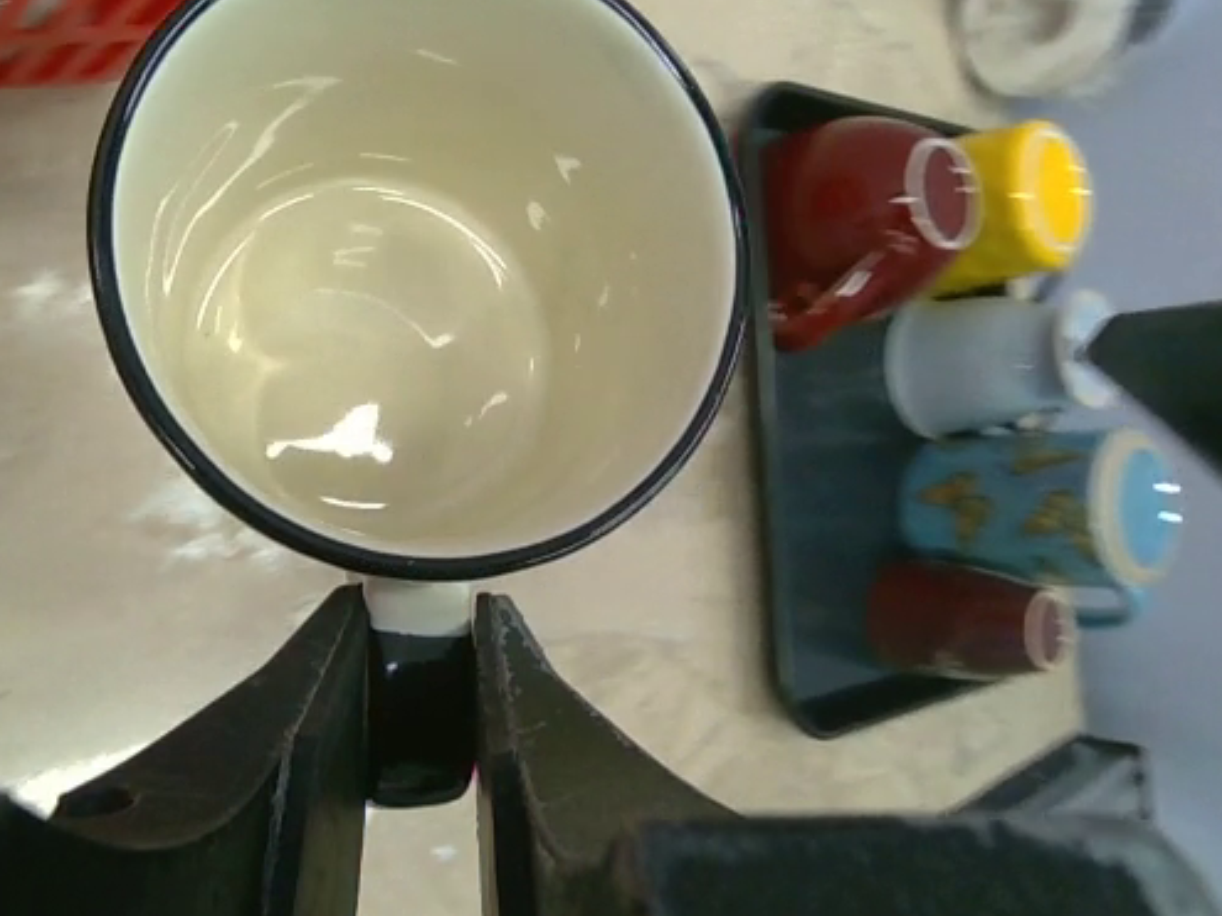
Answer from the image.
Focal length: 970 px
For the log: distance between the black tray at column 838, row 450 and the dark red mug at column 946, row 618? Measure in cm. 10.7 cm
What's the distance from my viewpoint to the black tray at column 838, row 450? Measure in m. 0.544 m
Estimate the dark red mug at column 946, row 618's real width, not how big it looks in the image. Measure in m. 0.059 m
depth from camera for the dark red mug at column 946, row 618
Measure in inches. 20.4 in
